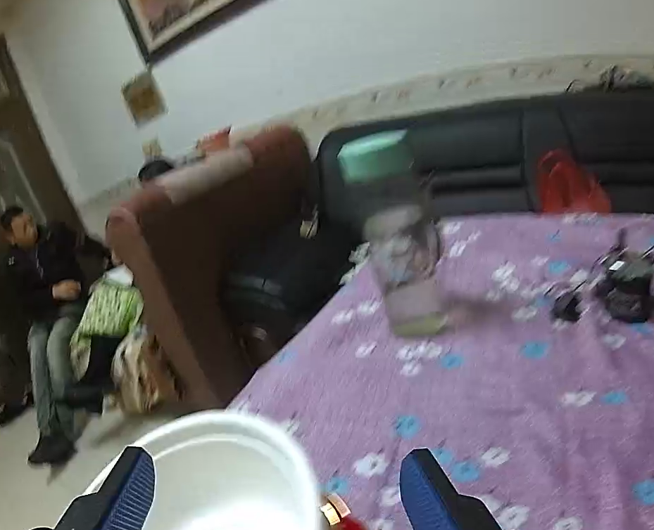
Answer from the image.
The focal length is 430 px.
1. What's the camera depth reading for the surface at (349, 114) in feet? Round it. Leave out the unit.
6
2. What is the depth value of the surface at (212, 59) in feet? Round it. Leave out the unit.
6
3. How far is the surface at (146, 170) from me, looking through this camera in feet? Round it. Leave out the unit.
7
4. Could you figure out which of the surface at (43, 216) and the surface at (578, 504) is farther away?
surface at (43, 216)
5. In this picture, how far from the camera is the surface at (334, 165) in feet? Round it. Leave out the unit.
5
6. What depth does the camera see the surface at (177, 253) at in feet? Round it. Leave out the unit.
4
7. Checking: how far is the surface at (43, 216) from the surface at (146, 170) in feet? Round it. Leave out the unit.
4
8. Compute the norm of the vector from the surface at (212, 59) to the surface at (334, 165). Report lengths in feet. Round it. Leave out the unit.
3
